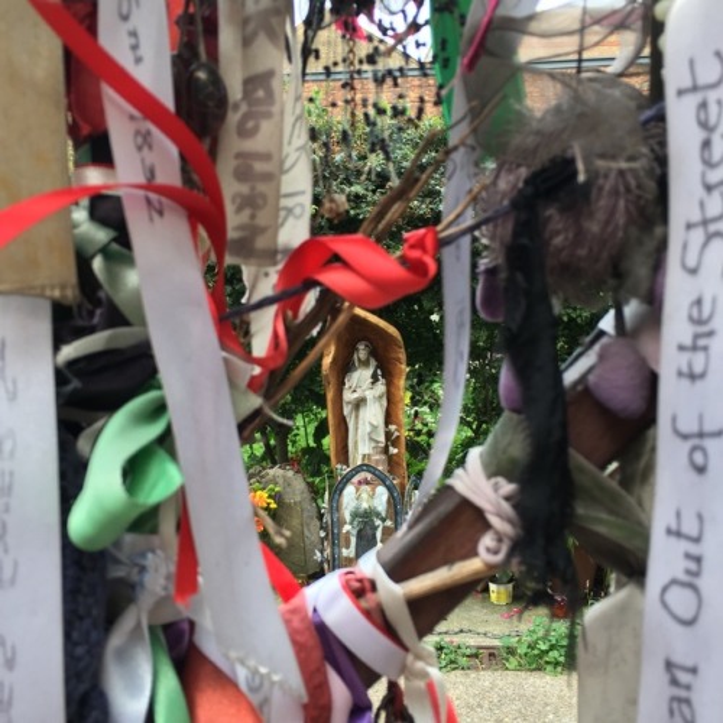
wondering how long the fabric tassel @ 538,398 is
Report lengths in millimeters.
272
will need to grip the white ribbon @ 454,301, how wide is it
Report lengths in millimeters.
20
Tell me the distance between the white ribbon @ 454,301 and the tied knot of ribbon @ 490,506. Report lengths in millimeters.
178
